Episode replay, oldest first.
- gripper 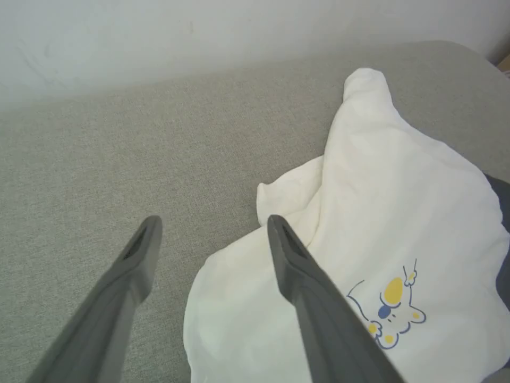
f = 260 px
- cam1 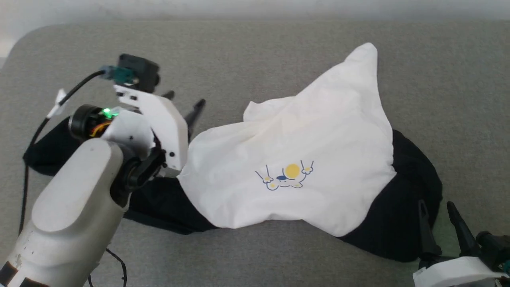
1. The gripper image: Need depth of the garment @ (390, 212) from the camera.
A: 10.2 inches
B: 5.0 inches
A: 10.2 inches
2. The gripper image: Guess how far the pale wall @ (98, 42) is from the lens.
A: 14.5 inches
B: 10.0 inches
A: 14.5 inches
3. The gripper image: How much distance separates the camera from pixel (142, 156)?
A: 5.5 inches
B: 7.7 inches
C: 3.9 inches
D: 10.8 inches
D: 10.8 inches
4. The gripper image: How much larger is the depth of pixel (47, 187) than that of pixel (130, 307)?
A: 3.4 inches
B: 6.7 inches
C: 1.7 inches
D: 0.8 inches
B: 6.7 inches
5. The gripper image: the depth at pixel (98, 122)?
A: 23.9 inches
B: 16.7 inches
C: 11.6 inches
C: 11.6 inches
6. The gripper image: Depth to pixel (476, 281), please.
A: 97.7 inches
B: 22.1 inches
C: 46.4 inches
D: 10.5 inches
D: 10.5 inches
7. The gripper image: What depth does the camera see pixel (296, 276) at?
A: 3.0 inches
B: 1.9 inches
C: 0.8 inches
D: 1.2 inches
A: 3.0 inches
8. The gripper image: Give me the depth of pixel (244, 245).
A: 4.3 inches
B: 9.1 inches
B: 9.1 inches
